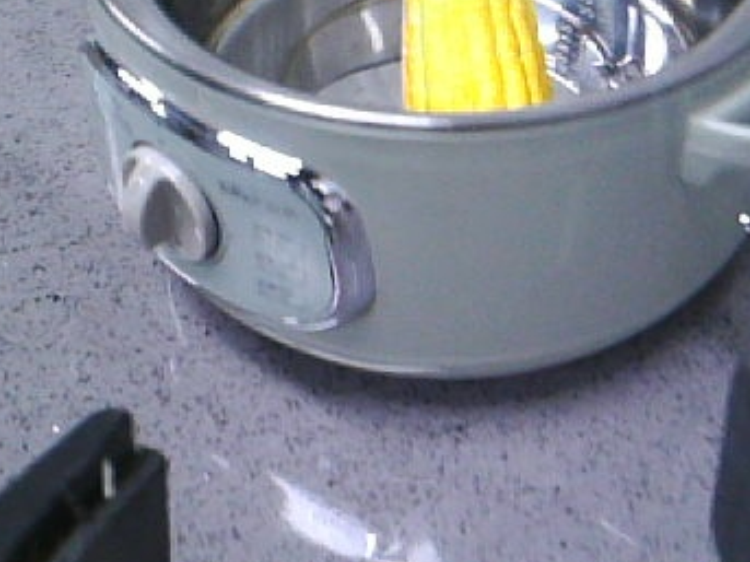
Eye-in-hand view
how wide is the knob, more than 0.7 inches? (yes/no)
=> yes
